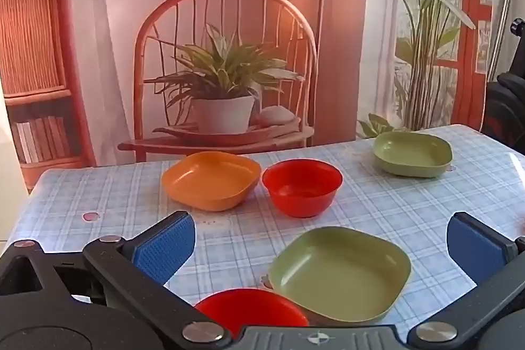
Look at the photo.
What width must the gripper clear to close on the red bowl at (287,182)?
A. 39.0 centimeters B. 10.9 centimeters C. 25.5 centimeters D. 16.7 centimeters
B
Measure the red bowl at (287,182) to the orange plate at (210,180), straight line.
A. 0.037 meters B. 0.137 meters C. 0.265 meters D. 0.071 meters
B
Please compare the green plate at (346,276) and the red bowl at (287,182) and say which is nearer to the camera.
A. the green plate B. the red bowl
A
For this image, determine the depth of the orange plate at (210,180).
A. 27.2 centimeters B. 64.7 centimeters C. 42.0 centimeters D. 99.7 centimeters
B
